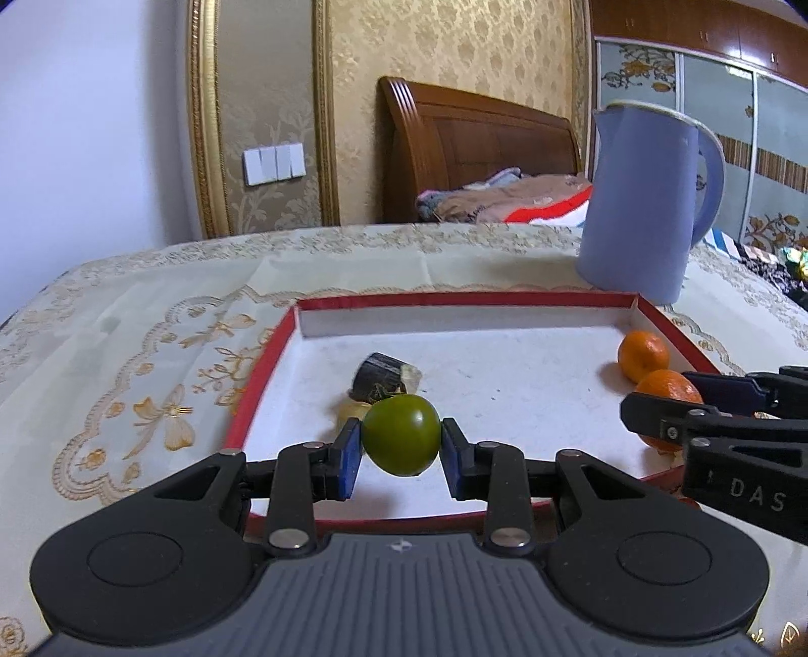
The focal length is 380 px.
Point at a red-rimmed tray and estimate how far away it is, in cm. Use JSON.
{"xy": [523, 368], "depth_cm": 27.3}
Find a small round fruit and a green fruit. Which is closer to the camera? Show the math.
Small round fruit: pixel (644, 354), depth ≈ 23.7 cm
Green fruit: pixel (402, 425), depth ≈ 13.5 cm
Comparison: 13.5 < 23.7
Closer to the camera: green fruit
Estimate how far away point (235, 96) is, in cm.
70.9
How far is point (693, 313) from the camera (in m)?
0.36
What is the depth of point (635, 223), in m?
0.35
